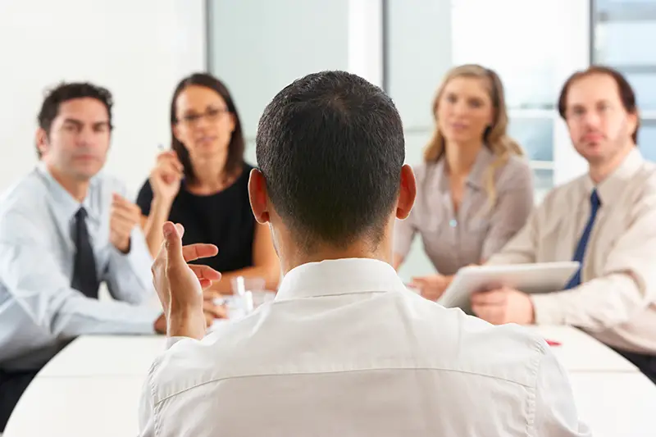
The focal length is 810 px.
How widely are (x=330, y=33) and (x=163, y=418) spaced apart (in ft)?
13.2

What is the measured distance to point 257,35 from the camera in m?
4.72

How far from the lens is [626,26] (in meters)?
4.25

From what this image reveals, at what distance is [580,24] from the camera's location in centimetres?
421

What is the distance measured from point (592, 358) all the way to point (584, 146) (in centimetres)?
102

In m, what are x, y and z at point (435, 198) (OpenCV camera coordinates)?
(0.43, -0.08, 3.21)

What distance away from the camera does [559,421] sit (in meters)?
0.88

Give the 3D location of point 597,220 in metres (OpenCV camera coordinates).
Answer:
(0.87, 0.01, 2.61)

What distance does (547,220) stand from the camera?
9.32ft

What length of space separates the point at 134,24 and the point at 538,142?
2293 millimetres

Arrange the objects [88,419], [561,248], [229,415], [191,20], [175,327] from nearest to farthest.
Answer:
[229,415]
[175,327]
[88,419]
[561,248]
[191,20]

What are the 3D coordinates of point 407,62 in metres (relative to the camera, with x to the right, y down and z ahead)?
(0.46, -0.90, 4.65)

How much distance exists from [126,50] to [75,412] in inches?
123

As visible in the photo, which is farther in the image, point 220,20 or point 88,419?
point 220,20

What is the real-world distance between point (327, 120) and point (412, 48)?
383 centimetres

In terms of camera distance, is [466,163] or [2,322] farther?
[466,163]

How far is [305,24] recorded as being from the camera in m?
4.70

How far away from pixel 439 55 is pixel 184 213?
7.11 feet

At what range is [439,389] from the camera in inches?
32.9

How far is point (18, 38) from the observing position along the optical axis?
405 cm

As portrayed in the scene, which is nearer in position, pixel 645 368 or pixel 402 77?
pixel 645 368

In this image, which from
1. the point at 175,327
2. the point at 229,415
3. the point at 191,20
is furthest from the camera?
the point at 191,20

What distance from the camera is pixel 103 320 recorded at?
220 centimetres
